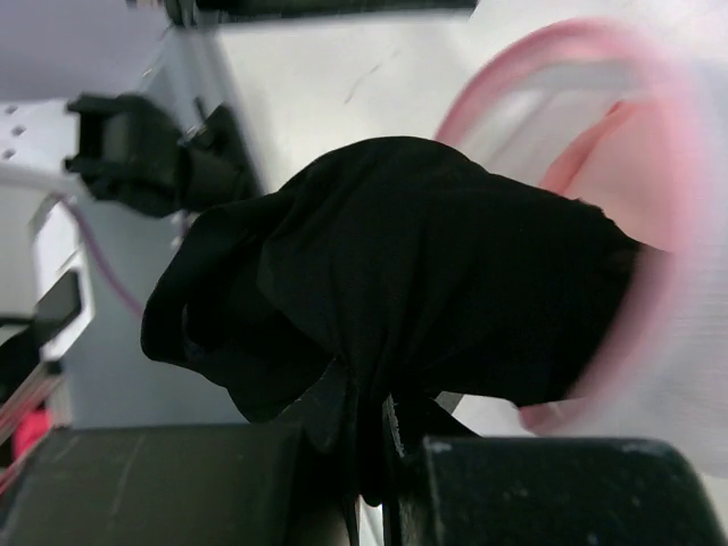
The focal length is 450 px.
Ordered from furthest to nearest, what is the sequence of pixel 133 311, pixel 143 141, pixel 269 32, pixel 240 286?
pixel 133 311 → pixel 269 32 → pixel 143 141 → pixel 240 286

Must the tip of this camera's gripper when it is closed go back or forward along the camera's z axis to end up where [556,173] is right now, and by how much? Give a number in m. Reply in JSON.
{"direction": "forward", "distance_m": 0.115}

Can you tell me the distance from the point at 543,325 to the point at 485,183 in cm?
4.2

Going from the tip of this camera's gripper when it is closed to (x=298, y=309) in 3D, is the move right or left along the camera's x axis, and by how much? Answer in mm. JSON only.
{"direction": "left", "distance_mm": 18}

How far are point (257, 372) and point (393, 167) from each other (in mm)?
78

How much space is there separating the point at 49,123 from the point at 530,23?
34.6 cm

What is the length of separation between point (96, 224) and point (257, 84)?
1.224ft

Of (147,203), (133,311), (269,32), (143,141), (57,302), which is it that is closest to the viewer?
(143,141)

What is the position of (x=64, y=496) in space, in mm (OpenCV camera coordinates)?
(-22, 15, 31)

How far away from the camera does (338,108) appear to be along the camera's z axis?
0.39 meters

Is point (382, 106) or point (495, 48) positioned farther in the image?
point (382, 106)

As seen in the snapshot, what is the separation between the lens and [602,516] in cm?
3.0

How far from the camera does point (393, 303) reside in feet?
0.34

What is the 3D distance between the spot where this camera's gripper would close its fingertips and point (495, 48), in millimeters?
249

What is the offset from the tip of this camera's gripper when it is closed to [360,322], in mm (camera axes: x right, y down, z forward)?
(-2, -8, -44)

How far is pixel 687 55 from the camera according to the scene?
23.7 cm

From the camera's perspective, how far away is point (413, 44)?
1.132 ft

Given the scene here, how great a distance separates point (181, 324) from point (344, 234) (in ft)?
0.23

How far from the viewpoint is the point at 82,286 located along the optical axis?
2.158ft

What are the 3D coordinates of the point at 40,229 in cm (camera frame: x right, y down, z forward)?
(-59.8, -9.2, 79.5)

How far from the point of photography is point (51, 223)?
0.76 metres

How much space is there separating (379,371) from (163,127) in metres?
0.34

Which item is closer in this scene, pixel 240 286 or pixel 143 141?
pixel 240 286

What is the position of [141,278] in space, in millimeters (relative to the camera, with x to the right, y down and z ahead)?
(-294, -3, 564)

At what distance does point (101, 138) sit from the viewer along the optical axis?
1.095 ft

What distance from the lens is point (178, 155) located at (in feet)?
1.23
